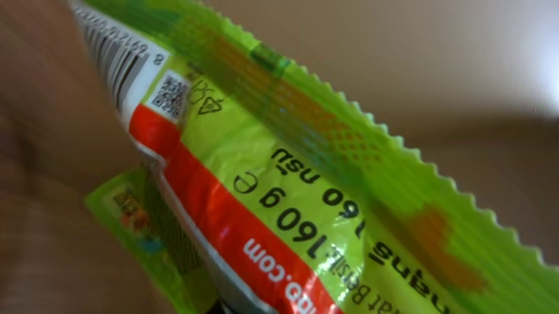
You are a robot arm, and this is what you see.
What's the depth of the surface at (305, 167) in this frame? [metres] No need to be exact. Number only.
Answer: 0.07
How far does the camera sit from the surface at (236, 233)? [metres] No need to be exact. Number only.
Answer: 0.07
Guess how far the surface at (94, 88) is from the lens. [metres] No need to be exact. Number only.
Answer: 0.21
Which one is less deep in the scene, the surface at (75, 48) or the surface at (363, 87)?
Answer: surface at (75, 48)
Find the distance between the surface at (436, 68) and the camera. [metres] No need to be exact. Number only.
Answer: 0.31
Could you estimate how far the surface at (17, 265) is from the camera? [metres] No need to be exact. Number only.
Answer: 0.13
